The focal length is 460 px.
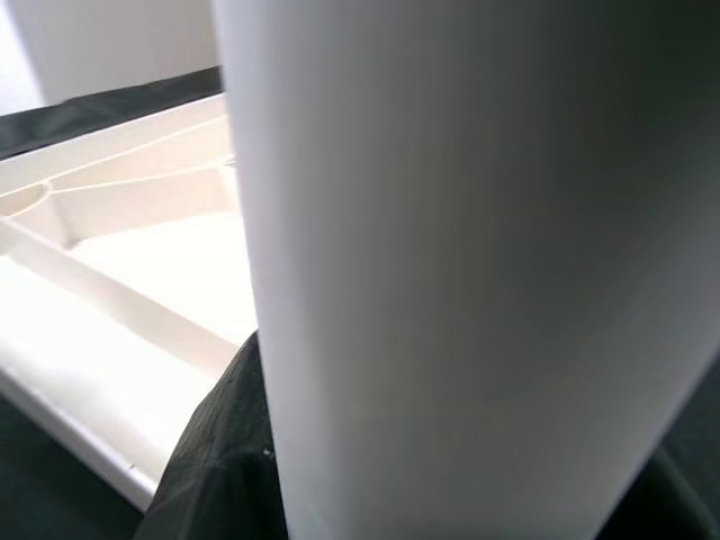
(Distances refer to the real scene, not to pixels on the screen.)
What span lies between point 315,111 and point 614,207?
0.105ft

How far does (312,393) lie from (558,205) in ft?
0.130

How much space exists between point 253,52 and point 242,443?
0.162 ft

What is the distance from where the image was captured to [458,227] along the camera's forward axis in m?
0.048

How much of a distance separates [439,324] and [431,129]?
0.072ft

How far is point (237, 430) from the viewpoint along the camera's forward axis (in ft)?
0.208

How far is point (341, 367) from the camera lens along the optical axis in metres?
0.060

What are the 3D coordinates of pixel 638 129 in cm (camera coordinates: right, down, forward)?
(2.6, -1.2, 4.2)

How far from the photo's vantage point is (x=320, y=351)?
6.0 cm

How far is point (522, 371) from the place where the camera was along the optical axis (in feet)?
0.178

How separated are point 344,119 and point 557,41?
21 millimetres

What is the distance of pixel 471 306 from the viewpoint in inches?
2.01

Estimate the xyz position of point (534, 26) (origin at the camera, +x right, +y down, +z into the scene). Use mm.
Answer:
(15, -20, 38)

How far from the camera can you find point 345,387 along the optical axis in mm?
61

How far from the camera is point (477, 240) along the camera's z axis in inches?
1.87

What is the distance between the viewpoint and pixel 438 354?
0.055m

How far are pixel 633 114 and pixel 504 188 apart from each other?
0.042 ft

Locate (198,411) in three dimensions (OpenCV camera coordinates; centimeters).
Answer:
(-2.5, 2.2, 6.9)
